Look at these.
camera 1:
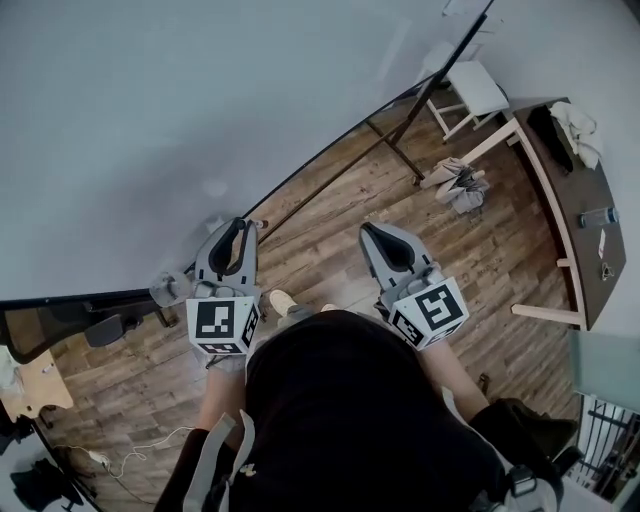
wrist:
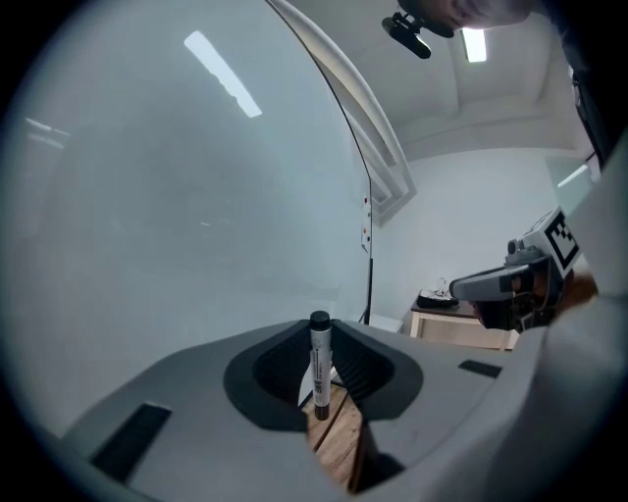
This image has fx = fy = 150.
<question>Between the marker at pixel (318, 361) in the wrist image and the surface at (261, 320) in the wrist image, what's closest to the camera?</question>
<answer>the marker at pixel (318, 361) in the wrist image</answer>
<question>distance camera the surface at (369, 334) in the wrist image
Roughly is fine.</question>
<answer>roughly 3 in</answer>
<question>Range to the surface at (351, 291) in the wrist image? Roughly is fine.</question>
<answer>roughly 21 in</answer>
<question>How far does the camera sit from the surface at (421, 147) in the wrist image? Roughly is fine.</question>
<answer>roughly 65 in</answer>
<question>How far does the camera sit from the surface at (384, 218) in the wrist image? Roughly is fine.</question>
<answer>roughly 79 in</answer>
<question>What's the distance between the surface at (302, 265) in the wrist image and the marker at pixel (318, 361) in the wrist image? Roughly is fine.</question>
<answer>roughly 6 in</answer>
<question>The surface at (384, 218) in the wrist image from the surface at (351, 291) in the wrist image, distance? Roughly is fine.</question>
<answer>roughly 71 in</answer>
